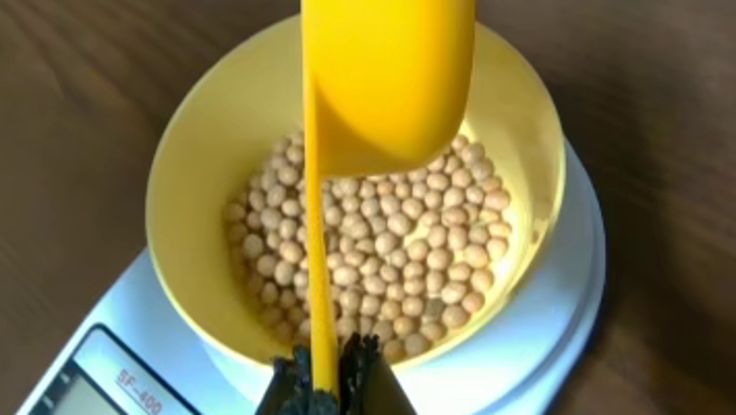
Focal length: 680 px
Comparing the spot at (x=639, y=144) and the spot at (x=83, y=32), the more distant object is the spot at (x=83, y=32).
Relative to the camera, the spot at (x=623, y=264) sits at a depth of 248 mm.
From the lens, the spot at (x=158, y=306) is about 248 mm away.
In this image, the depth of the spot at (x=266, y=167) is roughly 235 mm.
